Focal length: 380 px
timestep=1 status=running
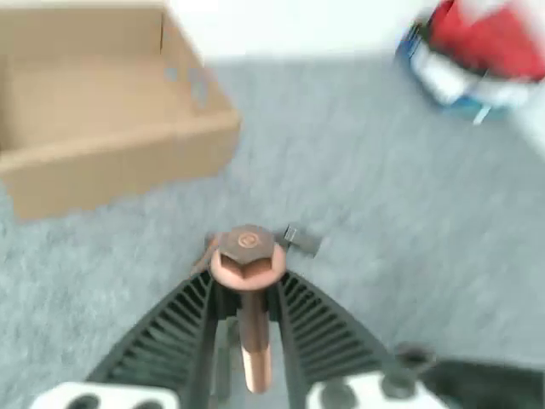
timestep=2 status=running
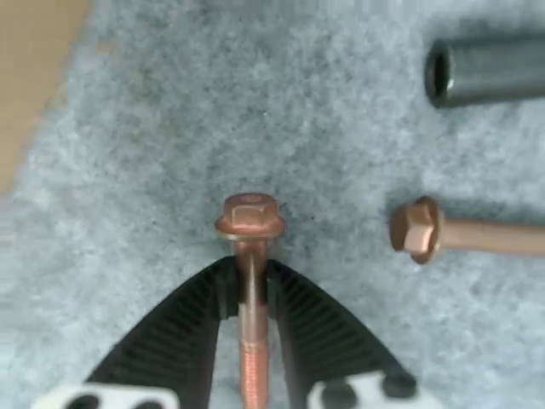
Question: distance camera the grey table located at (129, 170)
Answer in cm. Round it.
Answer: The depth is 13 centimetres.

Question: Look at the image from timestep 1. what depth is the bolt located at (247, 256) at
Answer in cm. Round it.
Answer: Depth: 11 centimetres.

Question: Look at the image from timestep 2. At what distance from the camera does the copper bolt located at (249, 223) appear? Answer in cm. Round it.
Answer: Close to 11 centimetres.

